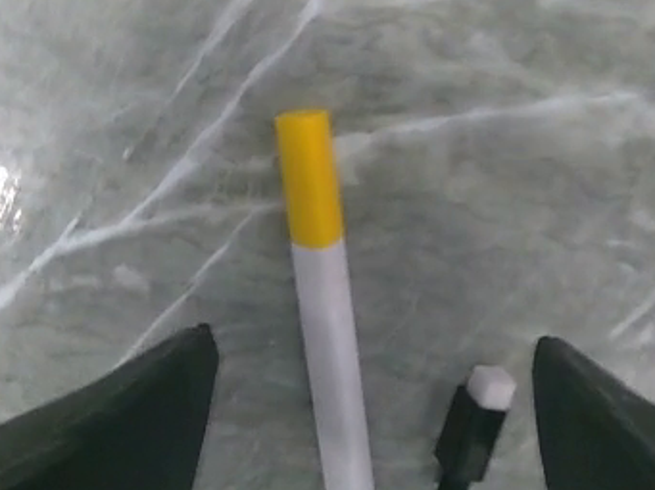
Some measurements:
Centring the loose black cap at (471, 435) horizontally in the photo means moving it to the left.
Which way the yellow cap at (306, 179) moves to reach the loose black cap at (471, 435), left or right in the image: right.
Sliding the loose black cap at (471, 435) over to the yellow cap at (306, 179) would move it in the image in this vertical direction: up.
